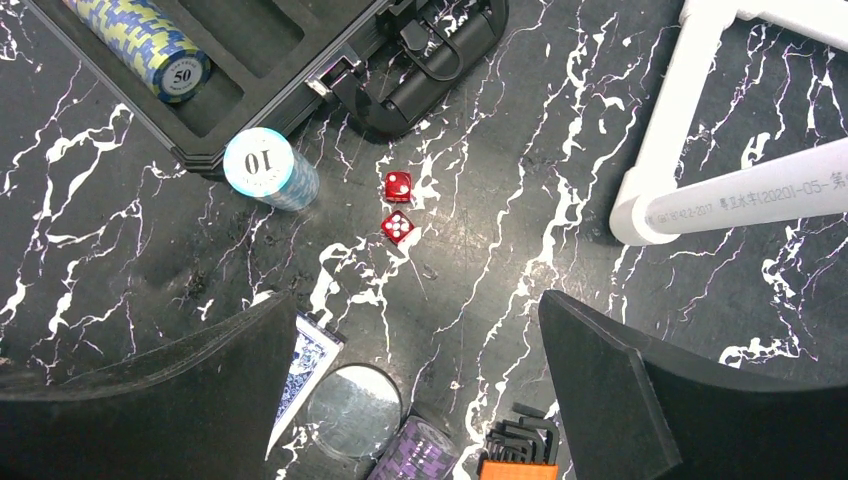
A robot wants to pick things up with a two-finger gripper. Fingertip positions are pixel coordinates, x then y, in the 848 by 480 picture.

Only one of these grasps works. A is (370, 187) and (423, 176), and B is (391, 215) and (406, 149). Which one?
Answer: A

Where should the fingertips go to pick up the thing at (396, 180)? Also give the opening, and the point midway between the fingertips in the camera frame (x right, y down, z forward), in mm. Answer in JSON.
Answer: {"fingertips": [[371, 188], [425, 189]], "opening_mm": 38, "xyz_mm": [-19, -40, 307]}

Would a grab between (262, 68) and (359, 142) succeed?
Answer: No

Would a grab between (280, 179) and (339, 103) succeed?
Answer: No

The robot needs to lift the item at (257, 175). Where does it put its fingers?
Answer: [[248, 214], [304, 135]]

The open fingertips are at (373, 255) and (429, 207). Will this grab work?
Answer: Yes

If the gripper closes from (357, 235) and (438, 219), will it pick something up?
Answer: Yes

